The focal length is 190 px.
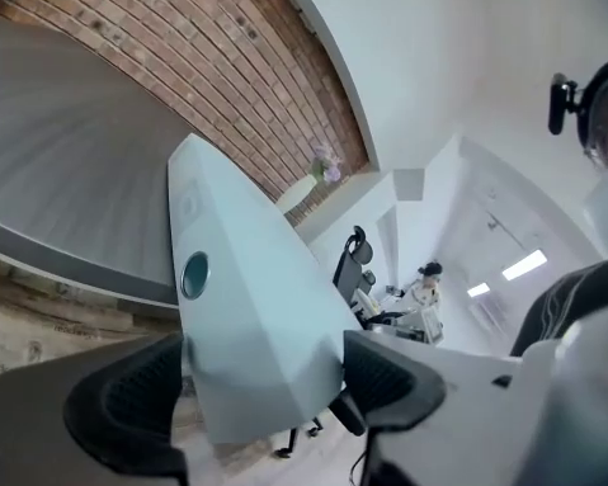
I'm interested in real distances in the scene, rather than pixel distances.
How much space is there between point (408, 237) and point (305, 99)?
2.369 metres

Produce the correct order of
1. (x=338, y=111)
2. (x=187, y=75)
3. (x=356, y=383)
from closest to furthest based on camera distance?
(x=356, y=383), (x=187, y=75), (x=338, y=111)

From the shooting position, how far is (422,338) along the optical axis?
0.263m

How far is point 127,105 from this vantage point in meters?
0.237

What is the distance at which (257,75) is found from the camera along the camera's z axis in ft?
2.039

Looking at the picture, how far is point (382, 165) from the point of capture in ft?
4.099

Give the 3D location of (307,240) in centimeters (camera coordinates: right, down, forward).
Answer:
(2.8, -1.8, 134.7)

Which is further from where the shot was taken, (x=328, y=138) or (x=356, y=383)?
(x=328, y=138)

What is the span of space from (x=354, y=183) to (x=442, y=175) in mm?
787

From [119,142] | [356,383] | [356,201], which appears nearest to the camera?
[356,383]

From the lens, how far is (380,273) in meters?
3.811

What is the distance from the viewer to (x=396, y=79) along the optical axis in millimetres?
806

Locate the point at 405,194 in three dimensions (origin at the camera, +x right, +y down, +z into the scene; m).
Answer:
(0.831, -0.382, 1.472)

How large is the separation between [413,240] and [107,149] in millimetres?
3280

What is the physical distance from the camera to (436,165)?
47.61 inches

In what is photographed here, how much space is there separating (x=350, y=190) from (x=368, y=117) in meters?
0.527

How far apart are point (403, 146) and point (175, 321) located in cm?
180.0

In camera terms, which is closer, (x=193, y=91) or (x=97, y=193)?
(x=97, y=193)

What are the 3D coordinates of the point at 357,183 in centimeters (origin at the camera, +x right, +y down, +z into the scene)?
(39.2, -42.7, 134.6)

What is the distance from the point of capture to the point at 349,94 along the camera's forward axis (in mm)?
830

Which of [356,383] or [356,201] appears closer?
[356,383]

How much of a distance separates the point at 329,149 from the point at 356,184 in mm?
720

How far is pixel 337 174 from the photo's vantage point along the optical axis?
747 mm
